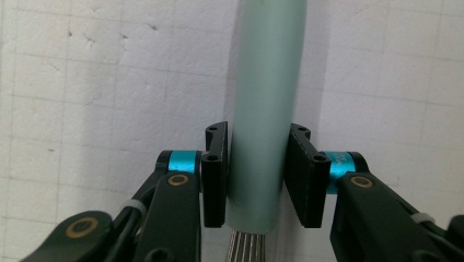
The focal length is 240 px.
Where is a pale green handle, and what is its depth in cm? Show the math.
Position in the image: (275, 18)
Opposite edges: (235, 111), (291, 118)
Span in pixels = √((291 - 235)² + (118 - 111)²) = 56 px
Actual span ≈ 1.9 cm
Distance from the camera = focal length · actual span / span in pixels = 240 · 1.9 / 56 = 8.1 cm
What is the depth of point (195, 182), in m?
0.063
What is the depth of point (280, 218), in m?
0.112
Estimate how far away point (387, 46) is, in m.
0.107
